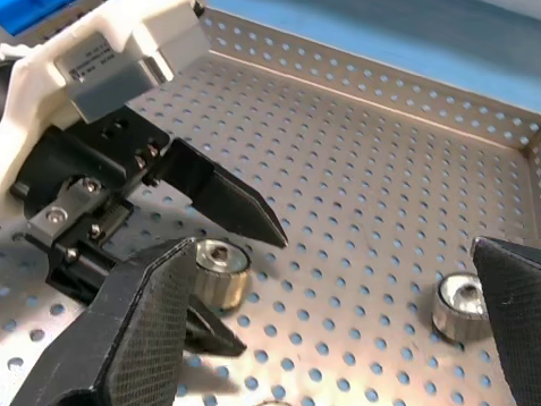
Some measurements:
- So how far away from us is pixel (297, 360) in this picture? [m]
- roughly 0.23 m
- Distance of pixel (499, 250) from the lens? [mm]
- roughly 90 mm
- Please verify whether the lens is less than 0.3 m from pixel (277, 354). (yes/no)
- yes
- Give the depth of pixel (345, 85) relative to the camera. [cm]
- roughly 40 cm
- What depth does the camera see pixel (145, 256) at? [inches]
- roughly 3 in
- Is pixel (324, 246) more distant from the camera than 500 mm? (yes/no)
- no
